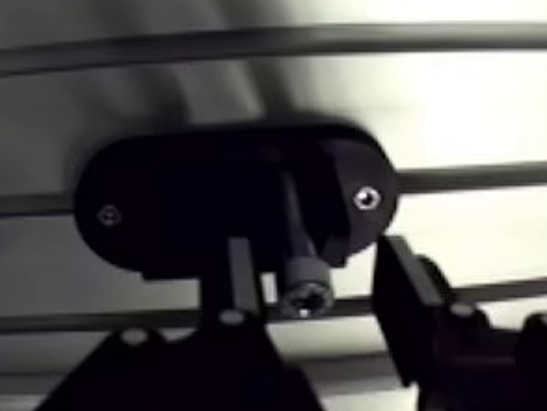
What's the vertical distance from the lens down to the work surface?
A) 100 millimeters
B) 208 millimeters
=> B) 208 millimeters
